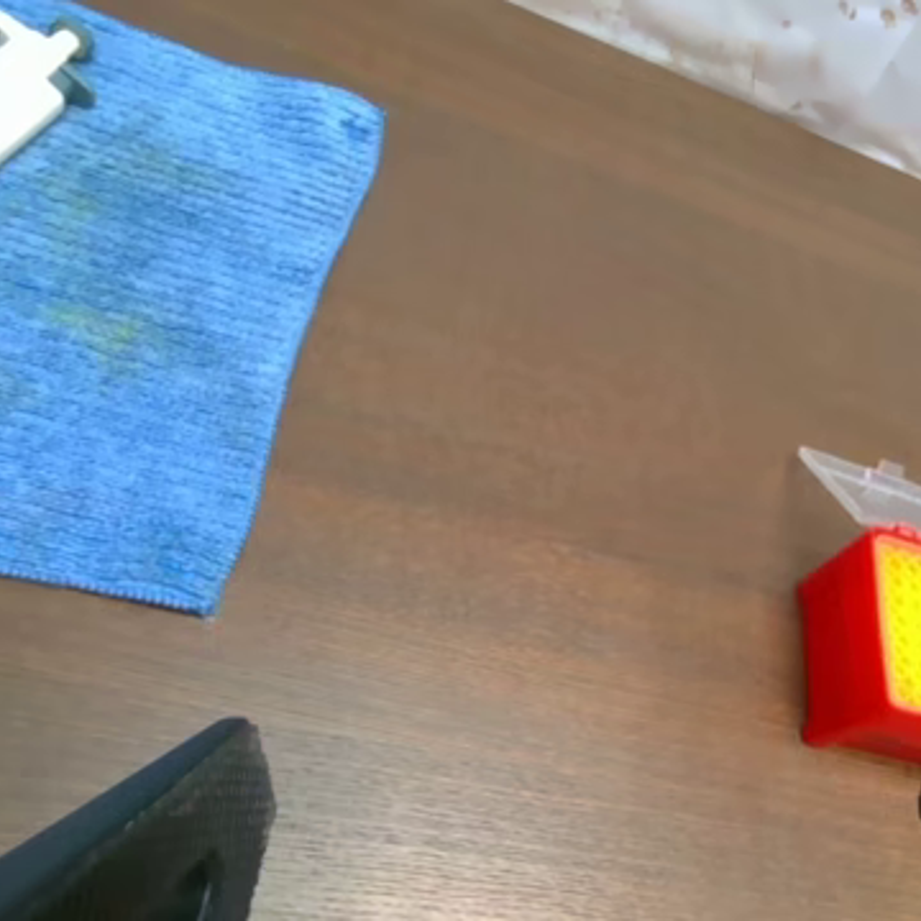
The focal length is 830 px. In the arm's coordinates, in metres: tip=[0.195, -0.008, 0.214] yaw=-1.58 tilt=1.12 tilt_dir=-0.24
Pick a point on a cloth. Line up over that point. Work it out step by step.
Cloth: pixel (57, 385)
Where the gripper would land: below the picture
Error right in the picture ~ -0.141 m
Error up in the picture ~ 0.174 m
Picture right, in the arm's axes = (cos(yaw), sin(yaw)) = (cos(-1.58), sin(-1.58)) = (-0.009, -1.000)
Picture up, in the arm's axes = (-sin(yaw), cos(yaw)) = (1.000, -0.009)
Move = error right * picture right + error up * picture up = -0.141 * (-0.009, -1.000) + 0.174 * (1.000, -0.009) = (0.175, 0.139) m
Goal = tip + move = (0.195, -0.008) + (0.175, 0.139) = (0.370, 0.131) m
Length of the move = sqrt(0.175**2 + 0.139**2) = 0.223 m
Lined up before the move (within 0.02 m)? 0.223 >= 0.02, so no
